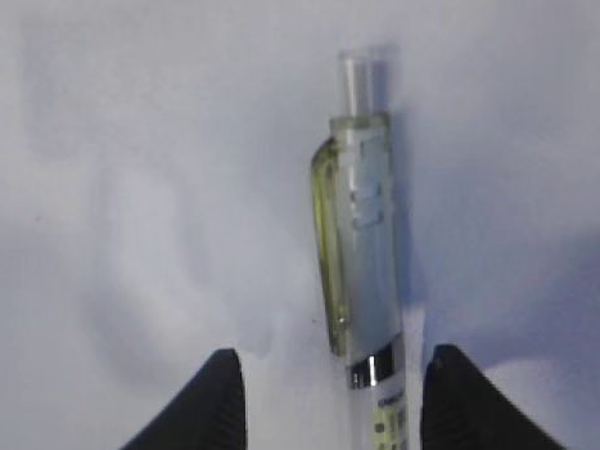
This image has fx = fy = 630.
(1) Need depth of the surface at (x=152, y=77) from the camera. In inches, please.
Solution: 5.0
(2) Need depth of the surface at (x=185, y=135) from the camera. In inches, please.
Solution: 5.1
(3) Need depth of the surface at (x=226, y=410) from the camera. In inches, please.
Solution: 4.0
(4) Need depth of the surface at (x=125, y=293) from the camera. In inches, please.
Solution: 5.7
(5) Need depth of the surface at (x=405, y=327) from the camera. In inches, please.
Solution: 5.0
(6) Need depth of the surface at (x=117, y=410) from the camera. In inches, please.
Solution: 6.1
